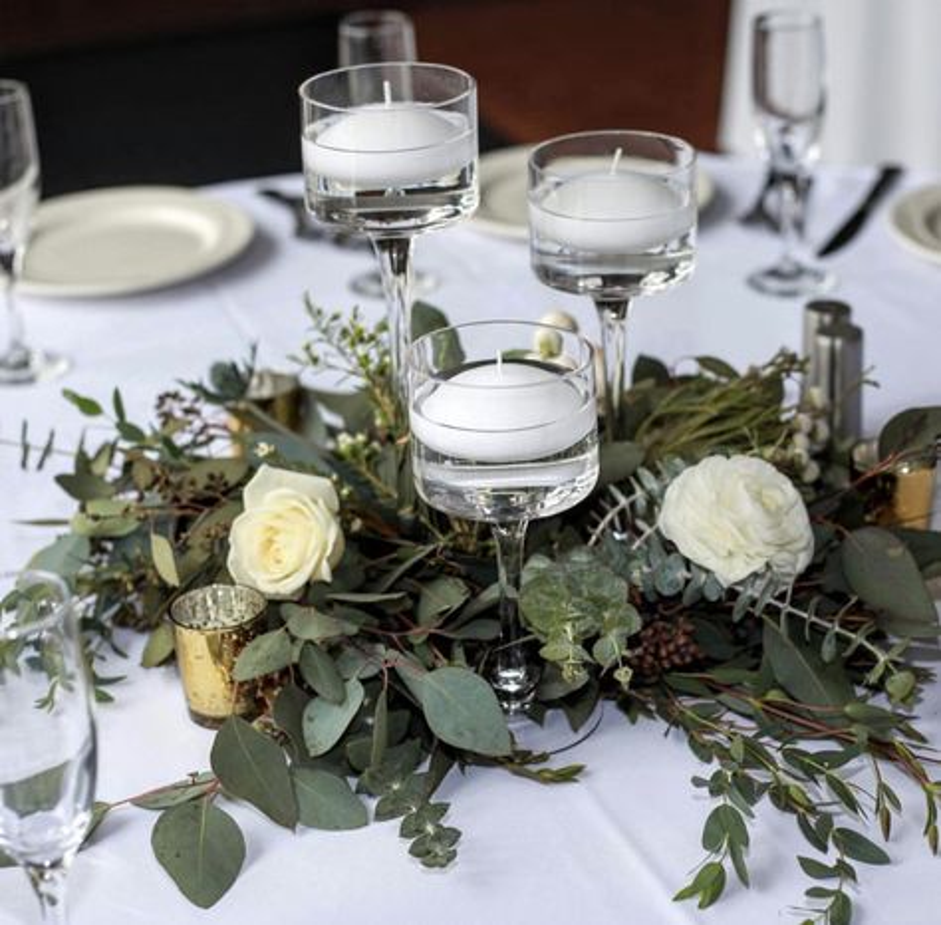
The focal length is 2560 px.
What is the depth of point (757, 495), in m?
1.301
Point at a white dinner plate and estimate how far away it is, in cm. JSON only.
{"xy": [513, 193], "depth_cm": 201.9}
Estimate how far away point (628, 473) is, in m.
1.391
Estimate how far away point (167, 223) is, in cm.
204.2
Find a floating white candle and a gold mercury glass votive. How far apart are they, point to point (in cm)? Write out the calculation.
Floating white candle: pixel (503, 413), depth ≈ 124.5 cm
Gold mercury glass votive: pixel (217, 650), depth ≈ 131.5 cm
Difference across the image ≈ 18.9 cm
Depth difference = 131.5 - 124.5 = 7.0 cm
Straight-line distance = √(difference across the image² + depth difference²) = √(18.9² + 7.0²) = 20.2 cm
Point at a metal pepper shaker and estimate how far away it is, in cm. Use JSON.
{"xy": [840, 378], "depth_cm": 154.8}
